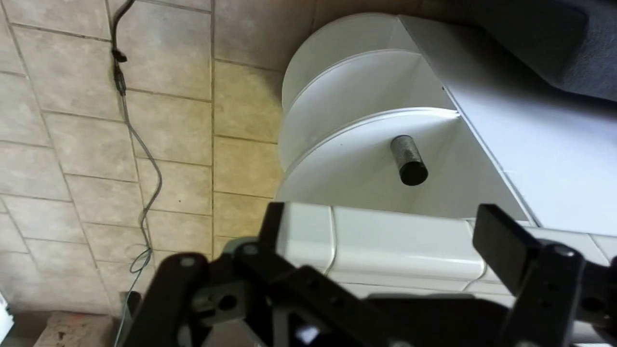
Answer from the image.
> I need the actual distance from the top shelf located at x=350, y=166 to the worktop located at x=405, y=240, not the on-screen one. I need it in cm.
32.0 cm
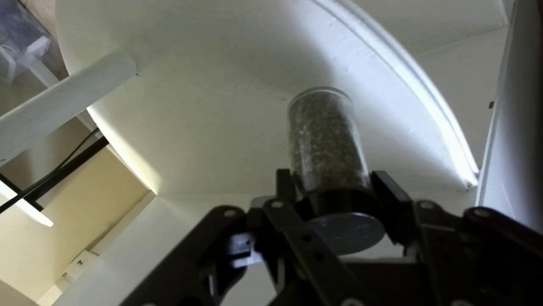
> I need the actual distance from the point at x=116, y=76 to the rounded white top shelf located at x=208, y=127, not the on-screen one. I need it in cm.
10.7 cm
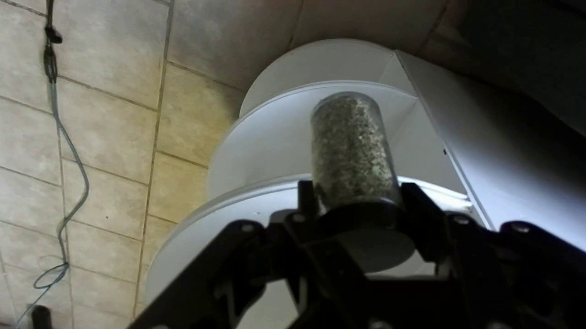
> I need the actual distance from the spice bottle located at x=352, y=151 to the point at x=570, y=183, not the on-screen one. I need it in cm.
46.8 cm
